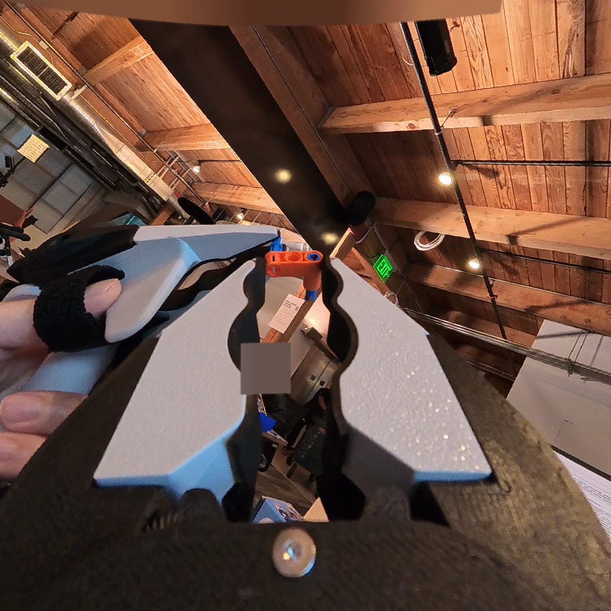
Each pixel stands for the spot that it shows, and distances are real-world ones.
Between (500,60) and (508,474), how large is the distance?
9.942ft

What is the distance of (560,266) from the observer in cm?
366.9

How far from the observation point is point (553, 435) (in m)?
4.026

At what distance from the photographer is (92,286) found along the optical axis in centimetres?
15.3

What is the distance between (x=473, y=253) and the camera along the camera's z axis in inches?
169.24

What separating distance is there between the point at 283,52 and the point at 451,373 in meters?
3.691

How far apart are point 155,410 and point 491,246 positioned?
4459 mm

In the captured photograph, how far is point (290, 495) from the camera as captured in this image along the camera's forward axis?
4.657 meters

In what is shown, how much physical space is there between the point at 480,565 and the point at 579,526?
20 millimetres

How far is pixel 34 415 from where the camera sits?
0.140 meters

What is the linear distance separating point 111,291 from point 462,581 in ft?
0.493

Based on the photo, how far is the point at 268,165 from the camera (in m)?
3.285

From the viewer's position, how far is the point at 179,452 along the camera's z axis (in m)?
0.068

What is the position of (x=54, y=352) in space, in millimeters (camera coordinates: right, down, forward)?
(-113, 20, 165)

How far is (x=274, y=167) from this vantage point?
3.339 meters

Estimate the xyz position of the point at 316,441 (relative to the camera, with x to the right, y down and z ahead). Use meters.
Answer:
(0.111, 1.480, 4.181)

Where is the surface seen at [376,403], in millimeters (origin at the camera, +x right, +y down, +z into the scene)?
(14, 20, 77)
